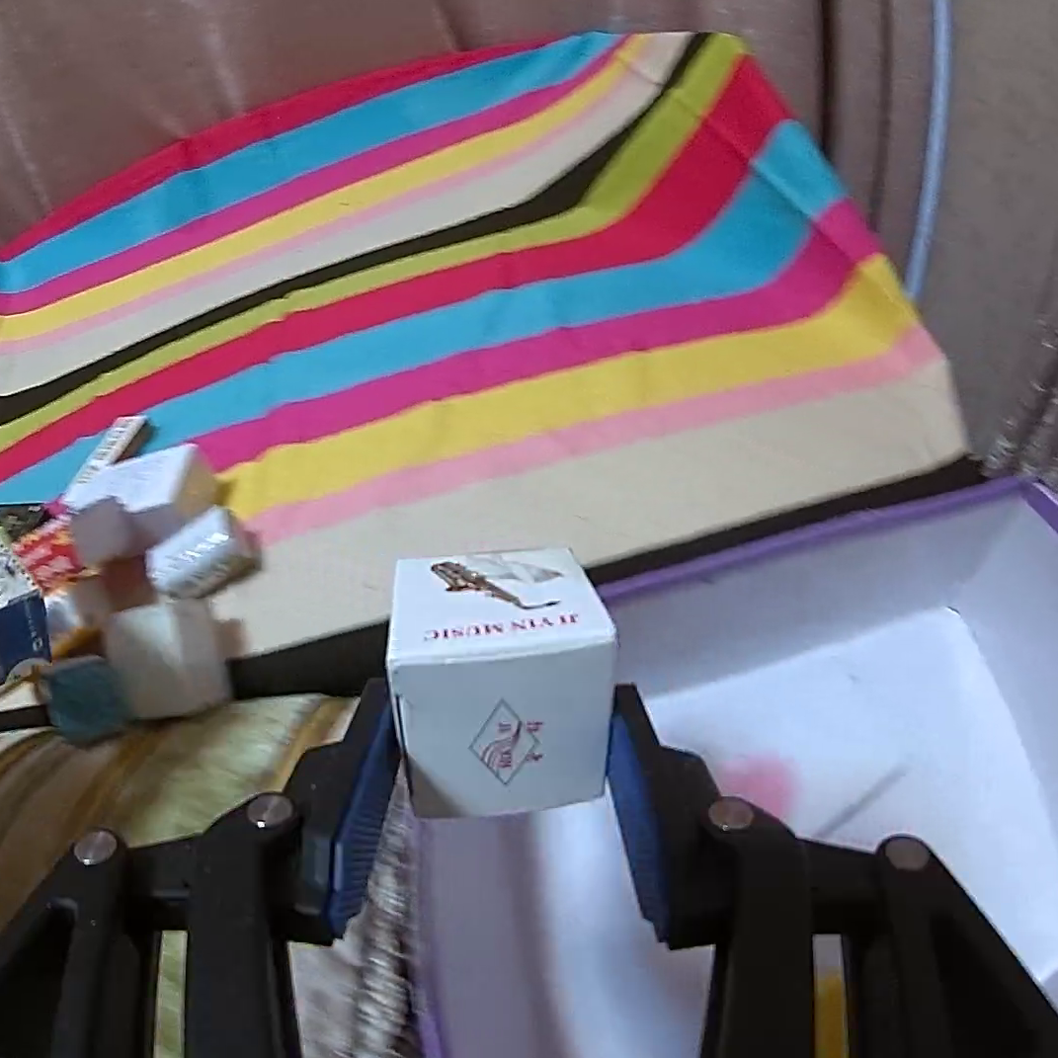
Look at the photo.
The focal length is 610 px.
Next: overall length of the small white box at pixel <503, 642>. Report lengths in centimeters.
5.2 centimeters

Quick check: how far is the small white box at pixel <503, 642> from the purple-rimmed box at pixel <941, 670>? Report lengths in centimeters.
30.3 centimeters

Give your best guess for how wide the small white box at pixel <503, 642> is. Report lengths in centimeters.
3.7 centimeters

